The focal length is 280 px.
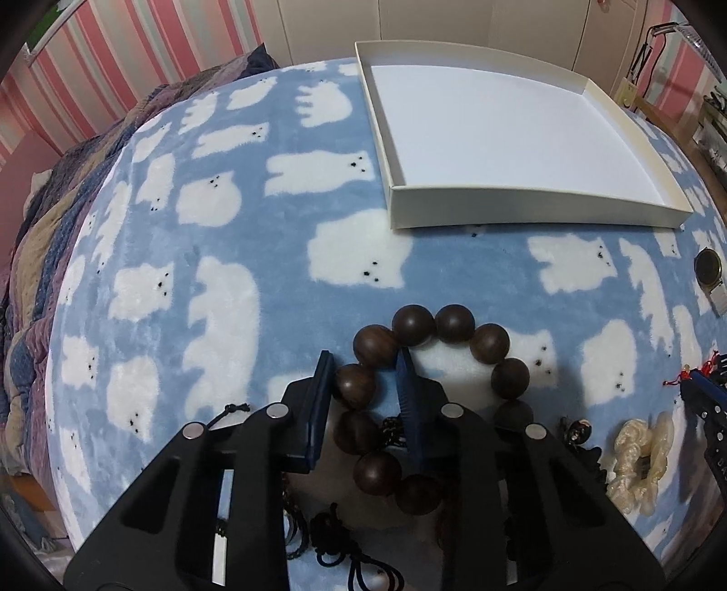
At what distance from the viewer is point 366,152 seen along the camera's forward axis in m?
0.18

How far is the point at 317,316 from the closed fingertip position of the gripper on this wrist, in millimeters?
32

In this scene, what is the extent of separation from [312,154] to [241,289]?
10.9 centimetres

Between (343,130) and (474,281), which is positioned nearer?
(474,281)

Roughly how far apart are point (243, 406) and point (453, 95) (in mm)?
298

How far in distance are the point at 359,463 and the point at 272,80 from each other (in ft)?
1.17

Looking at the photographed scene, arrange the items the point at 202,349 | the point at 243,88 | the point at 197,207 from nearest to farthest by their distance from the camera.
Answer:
the point at 202,349, the point at 197,207, the point at 243,88

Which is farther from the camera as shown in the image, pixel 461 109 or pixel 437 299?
pixel 461 109

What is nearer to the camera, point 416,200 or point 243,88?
point 416,200

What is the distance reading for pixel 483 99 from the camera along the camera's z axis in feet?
0.69

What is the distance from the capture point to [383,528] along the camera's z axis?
3.76 inches

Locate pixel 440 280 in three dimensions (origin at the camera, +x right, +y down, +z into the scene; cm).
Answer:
(4.0, -0.5, 14.2)

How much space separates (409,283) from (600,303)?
128 millimetres

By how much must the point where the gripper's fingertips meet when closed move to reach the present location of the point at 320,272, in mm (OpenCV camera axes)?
(-23, -44, 17)

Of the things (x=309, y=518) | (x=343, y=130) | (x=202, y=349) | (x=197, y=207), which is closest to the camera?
(x=309, y=518)

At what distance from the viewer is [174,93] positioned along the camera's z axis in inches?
29.49

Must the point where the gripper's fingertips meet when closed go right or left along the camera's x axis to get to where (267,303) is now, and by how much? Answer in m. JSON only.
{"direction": "left", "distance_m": 0.050}

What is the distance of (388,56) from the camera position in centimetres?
22.8

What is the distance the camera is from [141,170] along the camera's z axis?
20.2 centimetres

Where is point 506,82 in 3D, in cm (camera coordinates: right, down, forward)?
(16.8, -24.2, 22.9)

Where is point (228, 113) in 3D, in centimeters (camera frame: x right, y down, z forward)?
(-13.6, -17.9, 21.9)

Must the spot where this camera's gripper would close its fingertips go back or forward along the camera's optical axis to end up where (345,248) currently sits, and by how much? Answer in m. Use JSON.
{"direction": "forward", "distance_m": 0.022}

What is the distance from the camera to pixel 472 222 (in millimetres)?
149

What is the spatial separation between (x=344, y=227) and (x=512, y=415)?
13.1cm

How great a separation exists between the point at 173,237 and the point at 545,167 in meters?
0.28

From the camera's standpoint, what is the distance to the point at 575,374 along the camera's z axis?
0.380ft

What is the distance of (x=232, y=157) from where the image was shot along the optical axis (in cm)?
18.8
